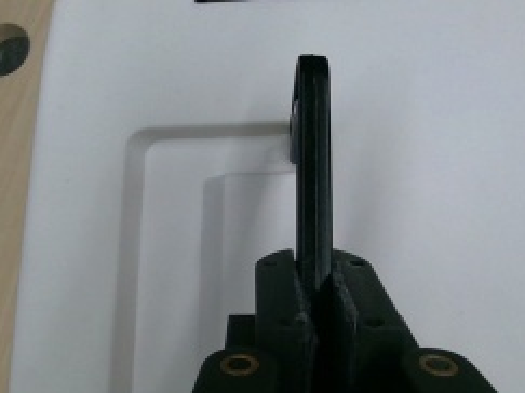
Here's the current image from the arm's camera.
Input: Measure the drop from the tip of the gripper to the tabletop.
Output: The fingertips are 21.5 cm off the tabletop.
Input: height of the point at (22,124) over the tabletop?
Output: The point at (22,124) is 0.0 cm above the tabletop.
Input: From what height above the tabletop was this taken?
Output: The lens's height over the tabletop is 32.9 cm.
